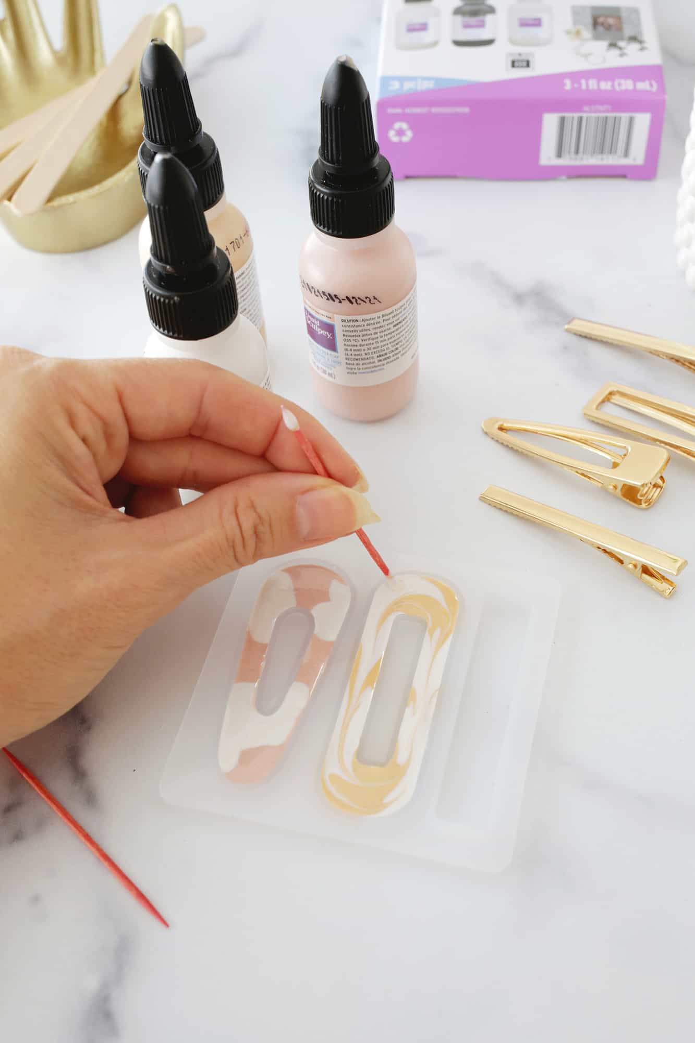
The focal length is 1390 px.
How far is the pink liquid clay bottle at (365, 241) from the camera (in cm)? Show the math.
Edges: (347, 58), (356, 422)
Physical span ≈ 9.5 cm
Apparent span = √((356 - 347)² + (422 - 58)²) = 364 px
Distance = focal length · physical span / apparent span = 1390 · 9.5 / 364 = 36.3 cm
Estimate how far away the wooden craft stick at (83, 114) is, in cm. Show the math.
Edges: (152, 15), (16, 212)
Physical span ≈ 7.5 cm
Apparent span = √((152 - 16)² + (212 - 15)²) = 239 px
Distance = focal length · physical span / apparent span = 1390 · 7.5 / 239 = 43.6 cm
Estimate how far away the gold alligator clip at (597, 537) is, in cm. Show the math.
Edges: (489, 486), (675, 584)
Physical span ≈ 5.6 cm
Apparent span = √((675 - 489)² + (584 - 486)²) = 210 px
Distance = focal length · physical span / apparent span = 1390 · 5.6 / 210 = 37.1 cm
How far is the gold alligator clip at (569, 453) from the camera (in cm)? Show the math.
Edges: (482, 429), (664, 478)
Physical span ≈ 5.2 cm
Apparent span = √((664 - 482)² + (478 - 429)²) = 188 px
Distance = focal length · physical span / apparent span = 1390 · 5.2 / 188 = 38.4 cm
